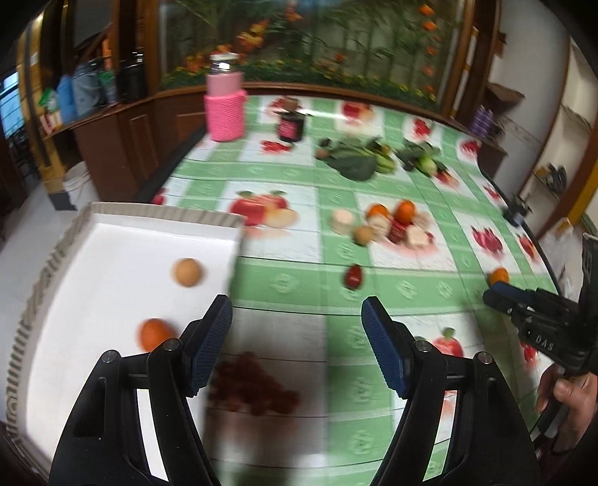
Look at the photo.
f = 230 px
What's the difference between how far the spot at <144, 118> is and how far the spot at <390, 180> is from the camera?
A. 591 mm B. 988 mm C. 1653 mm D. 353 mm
A.
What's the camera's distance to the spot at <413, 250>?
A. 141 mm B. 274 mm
B.
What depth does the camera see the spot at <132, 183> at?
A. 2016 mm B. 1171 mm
B.
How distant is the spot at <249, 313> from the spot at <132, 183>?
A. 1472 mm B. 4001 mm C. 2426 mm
A.
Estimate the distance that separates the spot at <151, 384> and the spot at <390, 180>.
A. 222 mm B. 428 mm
B.
